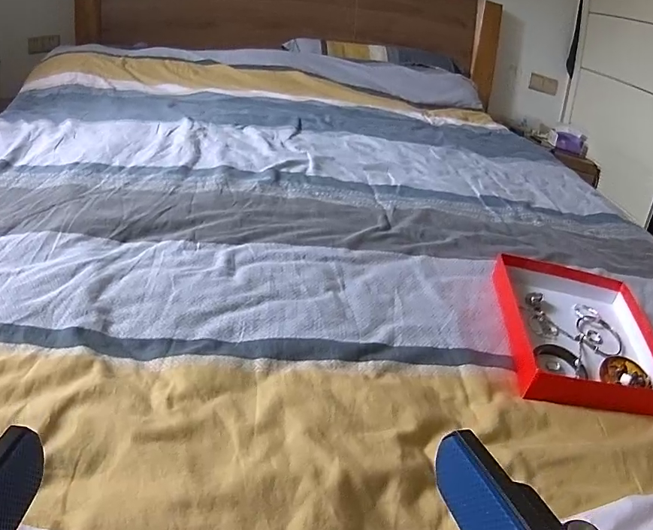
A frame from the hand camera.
- pixel <134, 25> z distance from camera: 1.66 m.
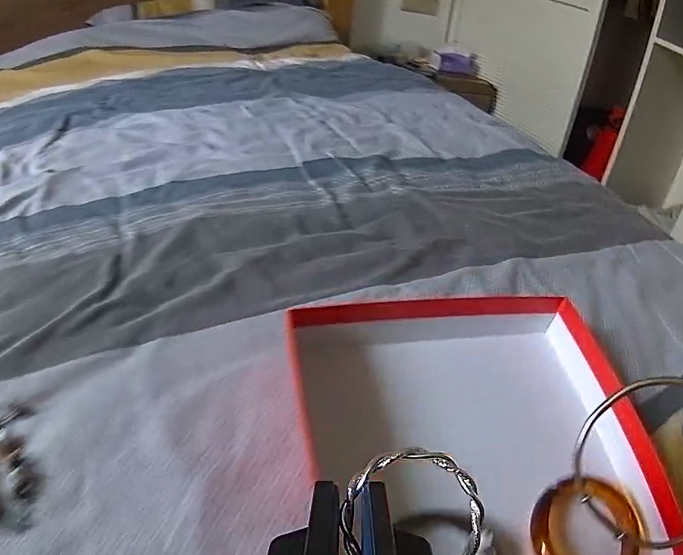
- pixel <679, 68> z distance from camera: 1.16 m.
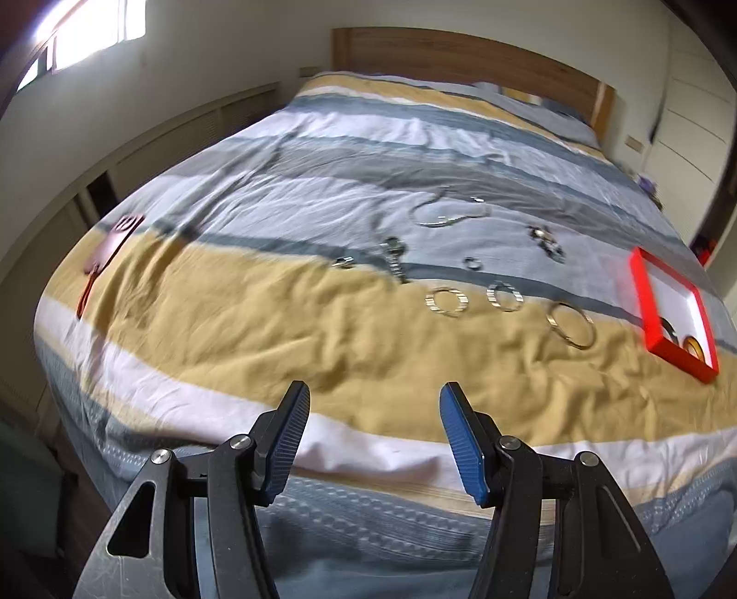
- pixel <304, 152> z distance from camera: 0.54 m.
